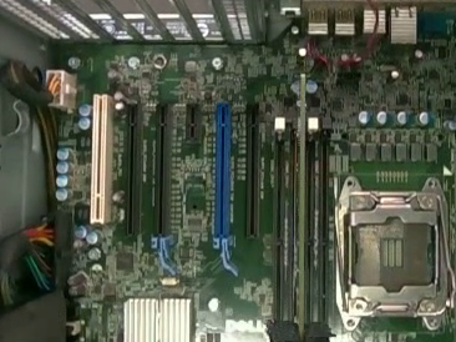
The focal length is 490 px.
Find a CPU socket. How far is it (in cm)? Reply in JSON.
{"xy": [394, 257], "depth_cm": 33.1}
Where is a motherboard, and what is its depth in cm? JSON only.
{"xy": [192, 247], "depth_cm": 33.4}
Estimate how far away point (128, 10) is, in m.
0.28
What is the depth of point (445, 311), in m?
0.33
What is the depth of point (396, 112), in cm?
33.7
